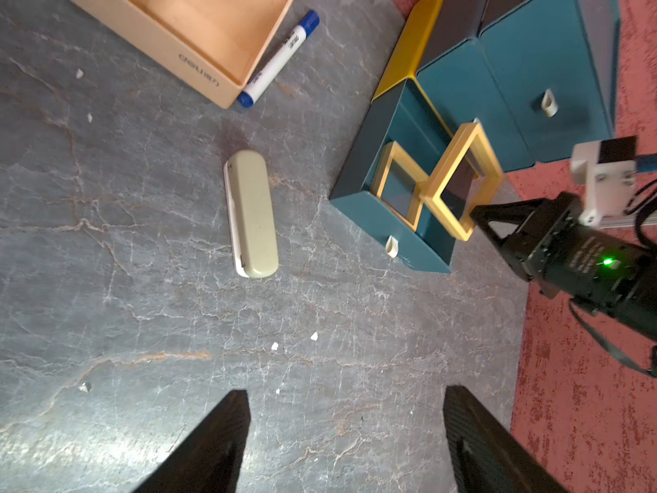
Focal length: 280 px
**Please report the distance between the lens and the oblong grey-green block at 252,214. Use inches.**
10 inches.

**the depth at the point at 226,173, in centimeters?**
26 centimeters.

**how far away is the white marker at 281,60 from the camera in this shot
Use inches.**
11 inches.

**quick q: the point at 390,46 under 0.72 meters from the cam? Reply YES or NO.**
YES.

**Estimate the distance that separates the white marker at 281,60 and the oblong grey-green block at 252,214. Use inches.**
6 inches.

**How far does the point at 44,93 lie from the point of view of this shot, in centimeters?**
20 centimeters.

